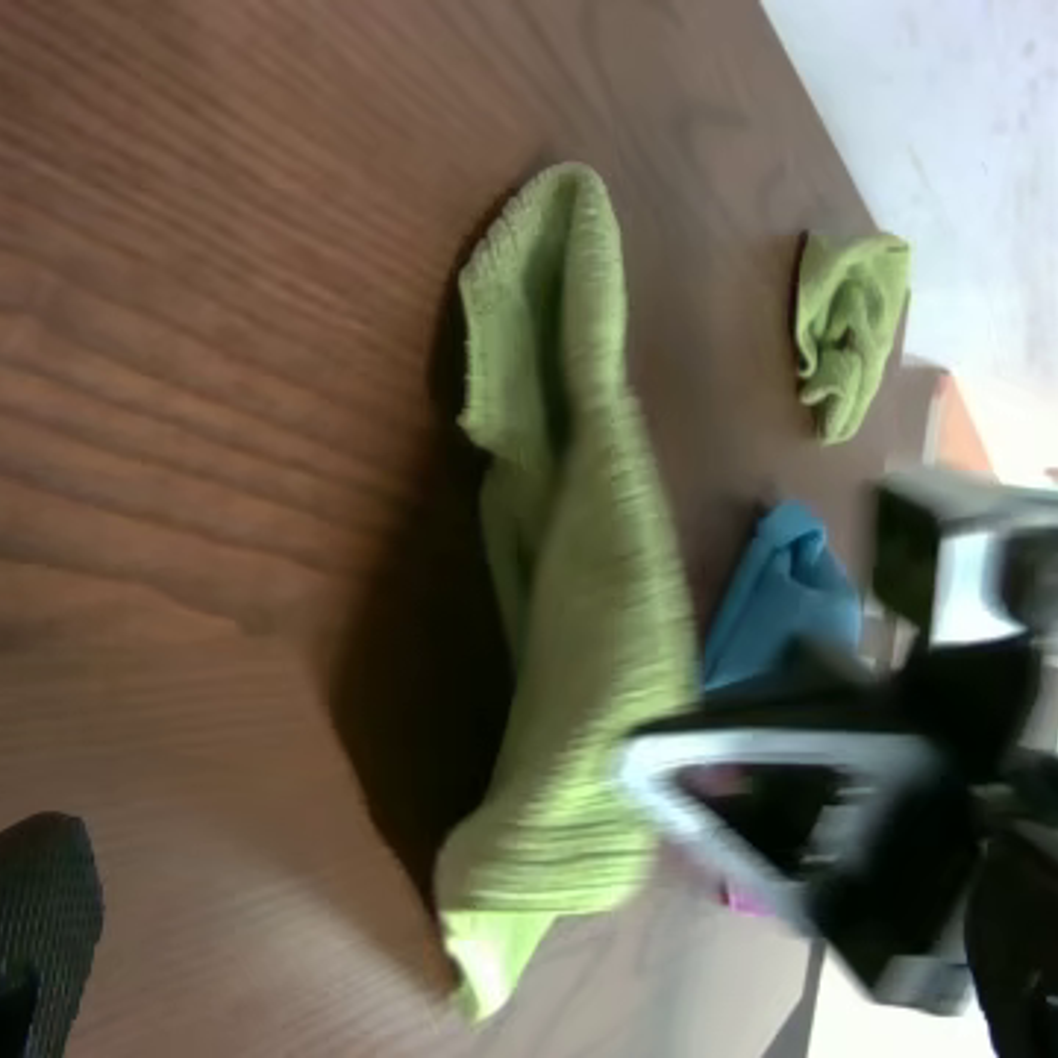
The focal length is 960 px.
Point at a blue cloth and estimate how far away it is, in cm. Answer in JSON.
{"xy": [789, 601], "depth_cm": 59.7}
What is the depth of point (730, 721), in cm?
25.3
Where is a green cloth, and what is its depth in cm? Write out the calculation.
Position in the image: (548, 856)
Opposite edges: (561, 912), (591, 172)
Size in pixels = √((591 - 561)² + (912 - 172)²) = 741 px
Physical size ≈ 26.6 cm
Depth = focal length · physical size / size in pixels = 960 · 26.6 / 741 = 34.5 cm
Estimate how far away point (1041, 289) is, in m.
0.972
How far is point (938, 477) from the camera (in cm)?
27.0
